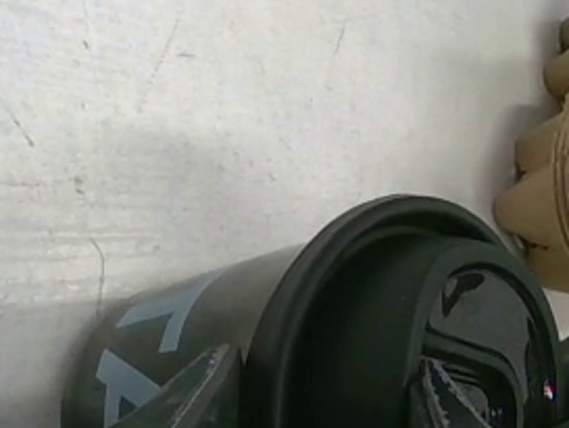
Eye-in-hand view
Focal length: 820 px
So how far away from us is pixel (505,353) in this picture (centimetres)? 15.8cm.
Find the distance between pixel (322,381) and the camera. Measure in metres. 0.135m.
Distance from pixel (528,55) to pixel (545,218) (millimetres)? 116mm.
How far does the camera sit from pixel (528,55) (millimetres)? 434mm.
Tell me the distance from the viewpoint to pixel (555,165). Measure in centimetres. 34.4cm.
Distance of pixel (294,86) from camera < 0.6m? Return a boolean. True
